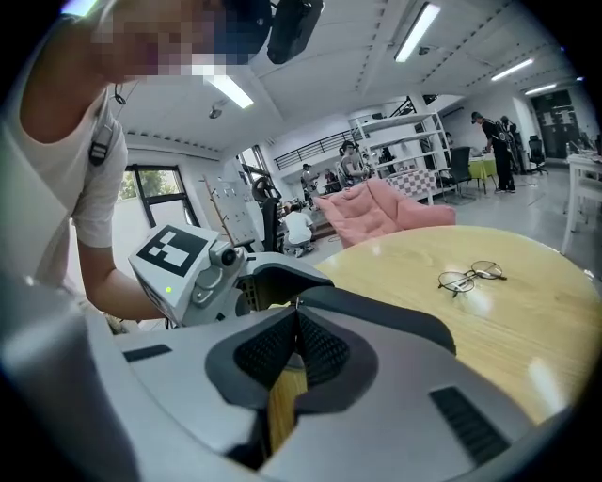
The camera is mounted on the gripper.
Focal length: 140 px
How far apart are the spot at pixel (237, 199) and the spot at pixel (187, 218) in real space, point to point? around 1.20 metres
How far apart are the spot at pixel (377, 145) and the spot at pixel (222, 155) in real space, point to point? around 3.71 metres
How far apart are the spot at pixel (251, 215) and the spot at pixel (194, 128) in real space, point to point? around 2.27 metres
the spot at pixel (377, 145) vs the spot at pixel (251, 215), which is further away the spot at pixel (251, 215)
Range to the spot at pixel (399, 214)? around 0.94 metres
